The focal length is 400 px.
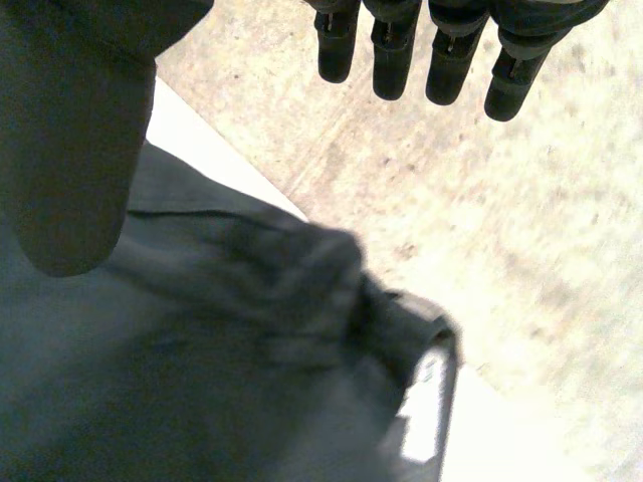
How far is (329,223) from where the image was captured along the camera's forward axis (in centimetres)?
64.8

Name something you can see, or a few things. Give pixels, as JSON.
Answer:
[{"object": "bunched cloth", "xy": [202, 373]}]
